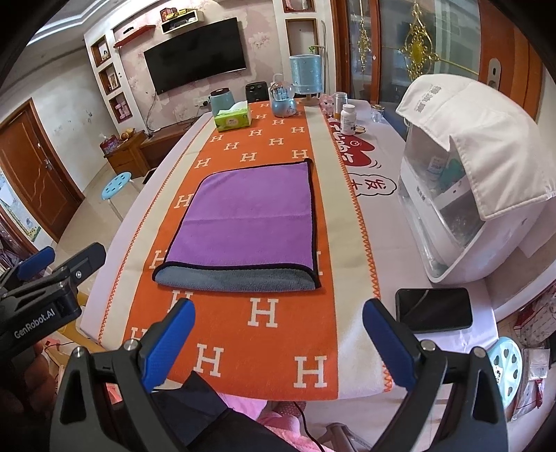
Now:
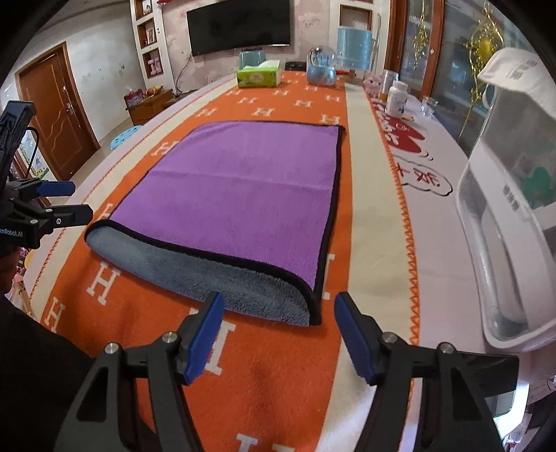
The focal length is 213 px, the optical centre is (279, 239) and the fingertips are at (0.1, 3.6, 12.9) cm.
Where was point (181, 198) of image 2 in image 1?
[218, 236]
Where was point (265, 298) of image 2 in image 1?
[290, 280]
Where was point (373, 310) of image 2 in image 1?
[348, 275]
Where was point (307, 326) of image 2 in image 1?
[314, 289]
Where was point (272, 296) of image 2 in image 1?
[293, 278]
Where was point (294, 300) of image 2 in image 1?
[305, 278]
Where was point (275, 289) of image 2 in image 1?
[294, 275]
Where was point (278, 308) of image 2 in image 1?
[298, 284]
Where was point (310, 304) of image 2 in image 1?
[313, 278]
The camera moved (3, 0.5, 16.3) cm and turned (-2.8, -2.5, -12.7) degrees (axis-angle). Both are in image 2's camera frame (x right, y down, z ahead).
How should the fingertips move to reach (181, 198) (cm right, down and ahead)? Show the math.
Match in image 1: (218, 236)
Lens distortion: too large to triangulate
Depth by eye ≈ 24.9 cm
Right of the camera ≈ -12.5 cm
Down from the camera ≈ -5.2 cm
From the fingertips = (right, down, depth) − fingertips = (-12.5, -5.2, 24.9) − (0.1, 3.6, 12.9) = (-12.6, -8.8, 12.0) cm
Between the fingers? no
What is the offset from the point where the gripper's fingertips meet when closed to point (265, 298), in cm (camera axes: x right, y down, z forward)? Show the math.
Match in image 1: (290, 280)
Lens distortion: small
Without the rotation = (290, 280) rotated by (2.8, 2.5, 12.7) degrees = (291, 272)
Parallax in x = 291 − 265 = 26 px
Pixels from centre = 291 − 279 = 12 px
Depth = (focal length × move right − pixels from centre × move ahead) ÷ parallax = (213 × 3 − 12 × 16.3) ÷ 26 = (639 − 195.6) ÷ 26 = 443.4 ÷ 26 = 17.1 cm
Right of the camera = (x − centre x) × depth ÷ focal length = (265 − 279) × 17.1 ÷ 213 = -1.1 cm
Down from the camera = (y − centre y) × depth ÷ focal length = (298 − 239) × 17.1 ÷ 213 = 4.7 cm
From the fingertips = (right, down, depth) − fingertips = (-1.1, 4.7, 17.1) − (0.1, 3.6, 12.9) = (-1.2, 1.1, 4.2) cm
Between the fingers? no
